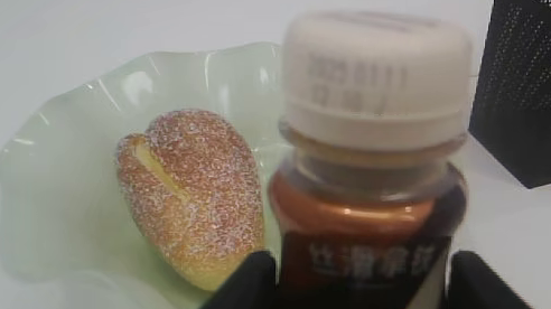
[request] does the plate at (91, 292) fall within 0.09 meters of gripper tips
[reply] no
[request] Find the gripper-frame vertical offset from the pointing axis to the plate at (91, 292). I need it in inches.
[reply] down 3 inches
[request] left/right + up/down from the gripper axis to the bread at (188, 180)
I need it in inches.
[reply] left 3 inches, down 1 inch
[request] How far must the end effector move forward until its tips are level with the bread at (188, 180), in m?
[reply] 0.12 meters
